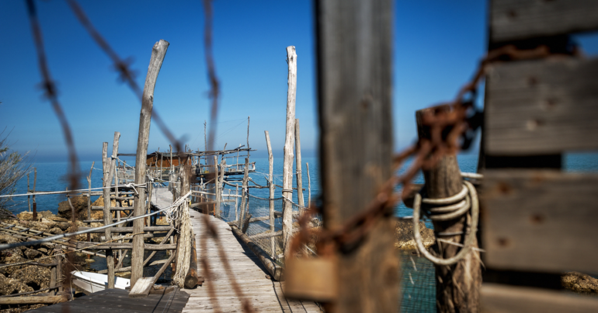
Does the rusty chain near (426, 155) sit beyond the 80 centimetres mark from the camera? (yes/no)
no
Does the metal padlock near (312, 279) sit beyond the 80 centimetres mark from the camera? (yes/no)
no
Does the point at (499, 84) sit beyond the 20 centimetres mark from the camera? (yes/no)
yes
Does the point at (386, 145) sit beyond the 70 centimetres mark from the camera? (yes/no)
no
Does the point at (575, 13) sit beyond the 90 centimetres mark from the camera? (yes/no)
no
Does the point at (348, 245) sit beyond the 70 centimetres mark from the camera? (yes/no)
no
